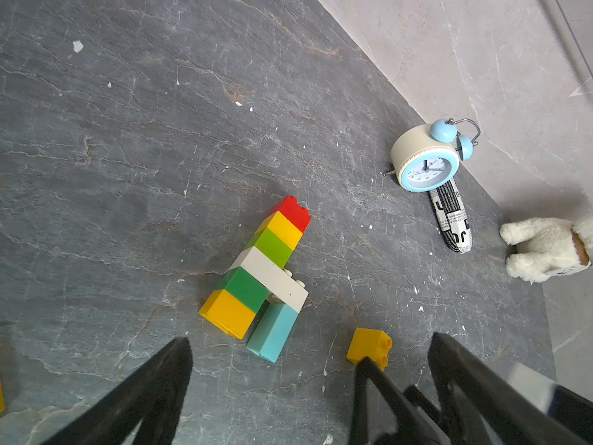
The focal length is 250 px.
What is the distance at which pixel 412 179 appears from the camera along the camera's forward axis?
357 millimetres

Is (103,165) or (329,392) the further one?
(329,392)

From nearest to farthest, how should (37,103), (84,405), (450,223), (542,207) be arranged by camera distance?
(84,405) → (37,103) → (450,223) → (542,207)

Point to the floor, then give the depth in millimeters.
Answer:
[110, 154], 200 millimeters

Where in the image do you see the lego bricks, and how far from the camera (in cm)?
(267,275), 20.8 cm

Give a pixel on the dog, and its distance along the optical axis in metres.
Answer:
(556, 247), 0.482 metres

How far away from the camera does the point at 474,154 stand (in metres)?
0.539

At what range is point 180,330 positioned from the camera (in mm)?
196

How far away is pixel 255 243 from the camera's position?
0.693ft

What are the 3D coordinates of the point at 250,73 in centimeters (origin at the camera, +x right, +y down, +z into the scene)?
(-5.3, -16.3, 28.9)

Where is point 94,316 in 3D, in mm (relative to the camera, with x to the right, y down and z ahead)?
(-132, 58, 175)

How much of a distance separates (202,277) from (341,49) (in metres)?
0.394

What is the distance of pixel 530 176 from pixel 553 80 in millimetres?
216

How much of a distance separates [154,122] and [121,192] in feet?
0.215

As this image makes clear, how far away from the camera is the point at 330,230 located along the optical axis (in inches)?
11.62

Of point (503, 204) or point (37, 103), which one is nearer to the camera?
point (37, 103)

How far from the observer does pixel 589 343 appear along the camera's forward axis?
553 millimetres

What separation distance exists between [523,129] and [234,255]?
60.4cm

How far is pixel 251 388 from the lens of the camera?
21.2 cm

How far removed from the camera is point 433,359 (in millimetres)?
94
